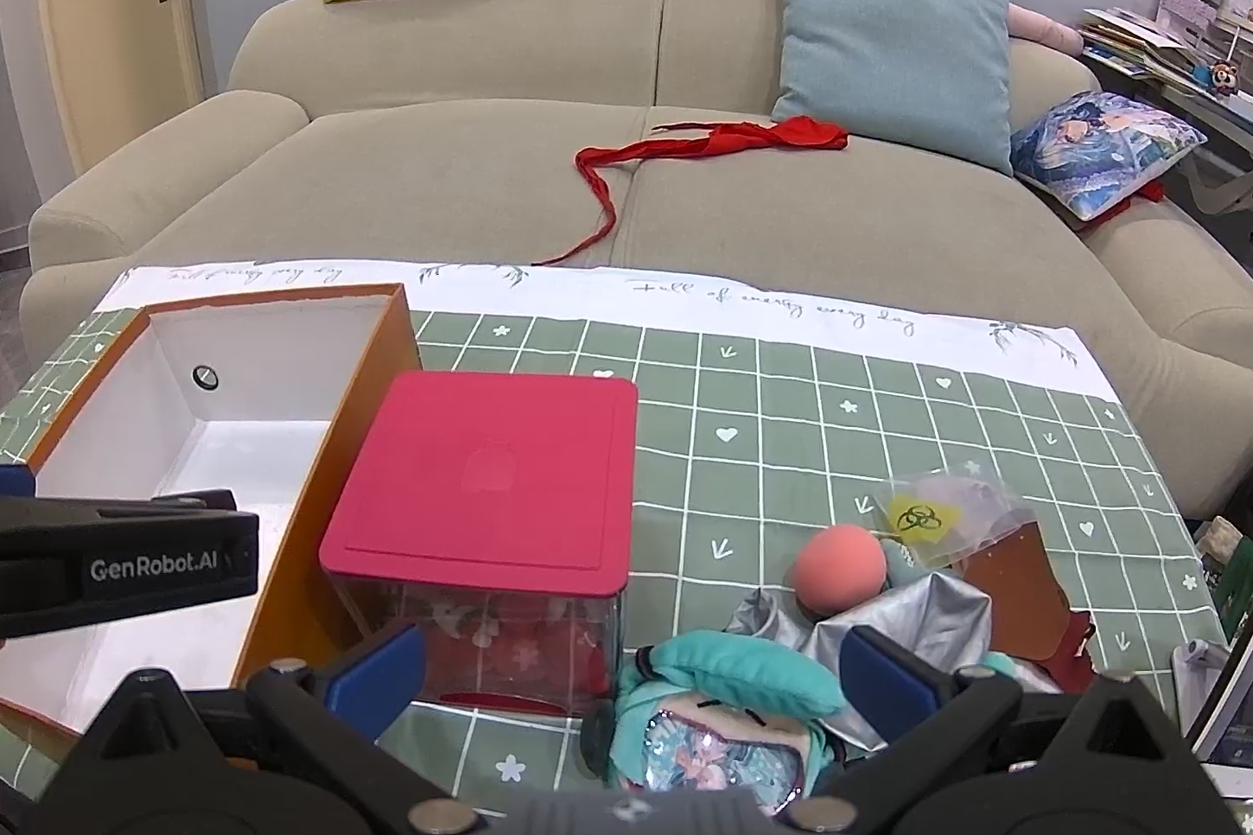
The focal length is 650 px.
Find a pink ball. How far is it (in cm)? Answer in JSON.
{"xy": [838, 568], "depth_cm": 31.7}
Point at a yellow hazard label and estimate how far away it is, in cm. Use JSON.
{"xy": [946, 510], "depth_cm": 35.0}
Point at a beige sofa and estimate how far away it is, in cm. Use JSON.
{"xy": [472, 153], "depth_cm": 80.2}
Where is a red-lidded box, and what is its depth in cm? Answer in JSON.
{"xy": [480, 481], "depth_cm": 24.7}
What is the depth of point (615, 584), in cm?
21.8
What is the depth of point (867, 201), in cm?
71.5
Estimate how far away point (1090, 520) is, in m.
0.394
